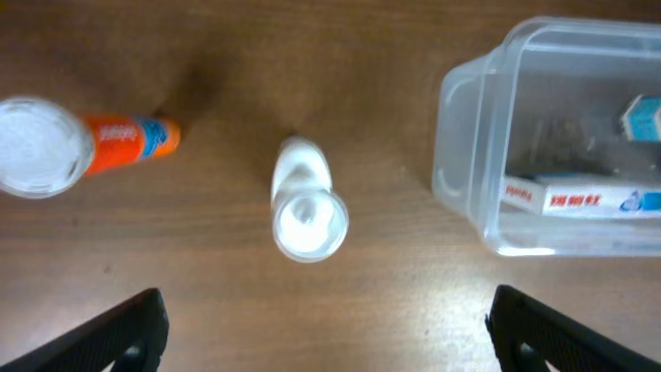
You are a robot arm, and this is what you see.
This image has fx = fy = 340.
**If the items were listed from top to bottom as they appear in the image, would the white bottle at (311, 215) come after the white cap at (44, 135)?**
yes

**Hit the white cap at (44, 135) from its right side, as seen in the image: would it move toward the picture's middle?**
no

